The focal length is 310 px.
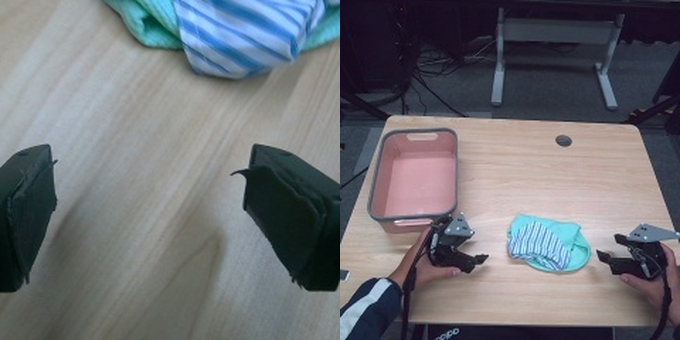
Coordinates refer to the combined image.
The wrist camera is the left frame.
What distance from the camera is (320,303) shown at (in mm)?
115

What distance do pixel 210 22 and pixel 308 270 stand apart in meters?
0.107

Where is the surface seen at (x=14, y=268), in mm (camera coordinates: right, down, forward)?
(-35, 23, 66)

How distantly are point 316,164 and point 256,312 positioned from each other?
0.067 meters

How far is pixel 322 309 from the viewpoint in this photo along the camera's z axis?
4.52 inches

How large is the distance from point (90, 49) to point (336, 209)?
12.3 cm

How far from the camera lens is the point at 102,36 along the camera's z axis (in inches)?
5.81

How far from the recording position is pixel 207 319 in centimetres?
10.5

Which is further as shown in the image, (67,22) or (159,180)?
(67,22)

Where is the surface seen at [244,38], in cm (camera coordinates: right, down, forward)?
(3.1, -5.5, 13.4)

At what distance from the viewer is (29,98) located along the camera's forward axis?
126mm

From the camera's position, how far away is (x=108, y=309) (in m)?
0.100

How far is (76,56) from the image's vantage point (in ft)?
0.459

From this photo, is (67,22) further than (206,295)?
Yes

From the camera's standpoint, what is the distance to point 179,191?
4.80 inches

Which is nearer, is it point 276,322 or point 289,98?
point 276,322

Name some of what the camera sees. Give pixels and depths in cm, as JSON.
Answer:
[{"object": "striped cloth", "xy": [245, 31], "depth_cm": 13.4}]

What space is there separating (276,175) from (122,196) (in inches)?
2.22
